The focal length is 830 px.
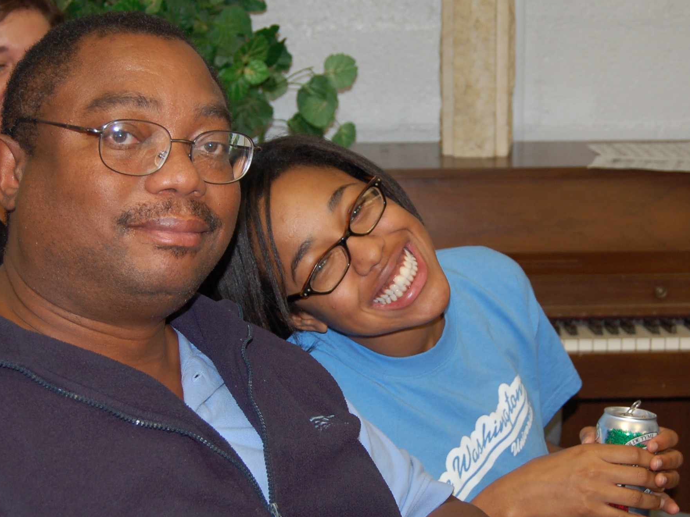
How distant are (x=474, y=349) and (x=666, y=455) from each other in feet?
1.11

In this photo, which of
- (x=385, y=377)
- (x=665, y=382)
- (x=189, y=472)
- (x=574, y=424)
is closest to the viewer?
(x=189, y=472)

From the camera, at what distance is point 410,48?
8.92ft

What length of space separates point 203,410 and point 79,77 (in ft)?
1.25

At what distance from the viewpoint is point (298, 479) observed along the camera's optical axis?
90cm

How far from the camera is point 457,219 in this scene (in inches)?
88.5

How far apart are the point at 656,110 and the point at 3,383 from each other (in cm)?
253

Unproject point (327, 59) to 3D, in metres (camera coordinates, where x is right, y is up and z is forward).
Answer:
(-0.05, 0.57, 2.34)

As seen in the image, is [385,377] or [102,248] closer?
[102,248]

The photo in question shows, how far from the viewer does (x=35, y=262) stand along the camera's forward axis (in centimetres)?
81

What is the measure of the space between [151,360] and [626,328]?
1.55 m

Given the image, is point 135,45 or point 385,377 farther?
point 385,377

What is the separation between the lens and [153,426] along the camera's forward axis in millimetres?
784

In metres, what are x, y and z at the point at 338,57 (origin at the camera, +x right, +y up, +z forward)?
(-0.02, 0.57, 2.34)

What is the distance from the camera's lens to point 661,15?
272 cm

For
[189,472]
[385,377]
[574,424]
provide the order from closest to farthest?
[189,472]
[385,377]
[574,424]

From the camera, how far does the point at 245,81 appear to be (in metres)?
2.16

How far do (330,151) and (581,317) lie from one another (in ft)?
3.49

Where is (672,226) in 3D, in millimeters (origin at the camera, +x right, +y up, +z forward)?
(868, 87, 2239)

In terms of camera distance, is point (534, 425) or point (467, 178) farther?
point (467, 178)

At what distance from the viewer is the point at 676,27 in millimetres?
2727

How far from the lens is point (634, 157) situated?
89.6 inches

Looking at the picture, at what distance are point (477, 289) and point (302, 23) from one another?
151 cm
